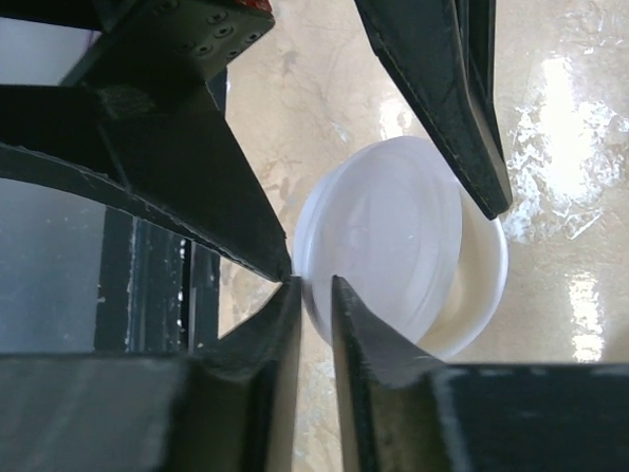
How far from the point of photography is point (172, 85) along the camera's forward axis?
5.63 inches

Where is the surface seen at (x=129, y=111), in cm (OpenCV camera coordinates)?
(-5.6, -3.8, 12.5)

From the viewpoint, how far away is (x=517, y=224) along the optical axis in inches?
10.39

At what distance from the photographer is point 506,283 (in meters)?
0.26

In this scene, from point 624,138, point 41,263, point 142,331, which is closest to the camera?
point 624,138

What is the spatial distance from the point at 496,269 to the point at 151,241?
0.33m

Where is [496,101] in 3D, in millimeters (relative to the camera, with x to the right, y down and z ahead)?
(125, -92, 282)

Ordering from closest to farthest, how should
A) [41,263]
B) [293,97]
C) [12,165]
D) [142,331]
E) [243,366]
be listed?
[243,366], [12,165], [293,97], [142,331], [41,263]

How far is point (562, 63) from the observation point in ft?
0.87

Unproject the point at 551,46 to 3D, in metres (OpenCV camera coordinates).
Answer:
(0.157, -0.126, 0.271)

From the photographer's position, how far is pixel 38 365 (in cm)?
3.4

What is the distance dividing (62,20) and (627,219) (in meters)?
0.28

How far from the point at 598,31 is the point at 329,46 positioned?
7.71 inches

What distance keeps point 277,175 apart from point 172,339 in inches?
6.96

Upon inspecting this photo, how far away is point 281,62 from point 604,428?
390 mm

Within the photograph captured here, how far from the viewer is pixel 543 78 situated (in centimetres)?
27.0

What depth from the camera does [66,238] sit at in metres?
0.47

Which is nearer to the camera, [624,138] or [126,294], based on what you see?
[624,138]

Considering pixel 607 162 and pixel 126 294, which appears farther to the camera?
pixel 126 294

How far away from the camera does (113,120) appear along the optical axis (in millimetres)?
120

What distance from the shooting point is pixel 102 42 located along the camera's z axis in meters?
0.11

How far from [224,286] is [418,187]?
24.3 centimetres

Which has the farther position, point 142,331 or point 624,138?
point 142,331
